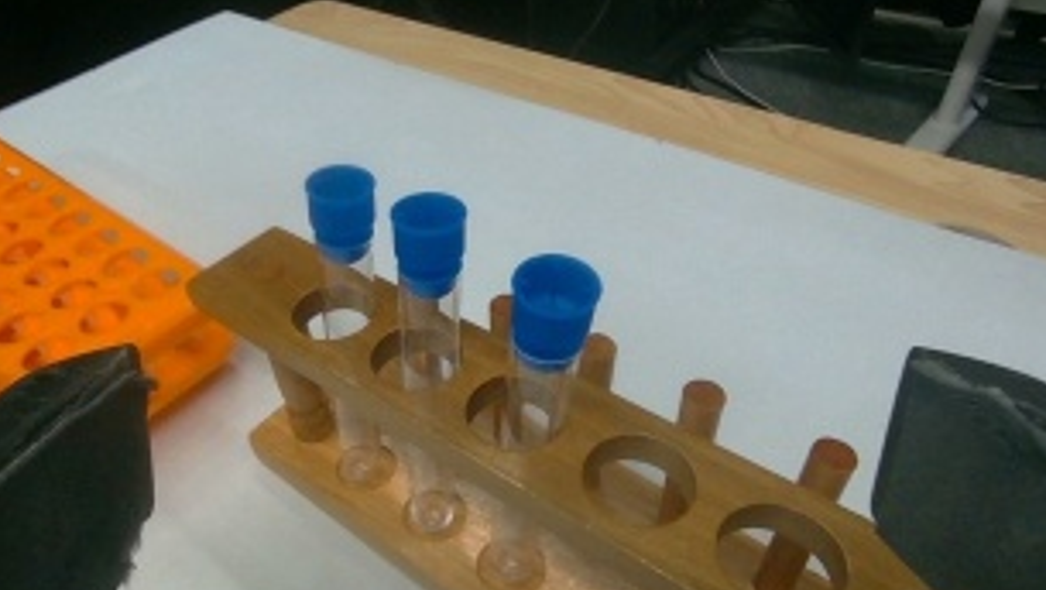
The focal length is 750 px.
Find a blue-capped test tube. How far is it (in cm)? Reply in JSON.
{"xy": [553, 279], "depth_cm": 14.1}
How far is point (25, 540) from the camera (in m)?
0.063
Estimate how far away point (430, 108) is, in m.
0.460
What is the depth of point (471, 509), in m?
0.231
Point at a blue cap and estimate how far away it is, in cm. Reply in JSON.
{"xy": [426, 214], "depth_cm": 16.0}
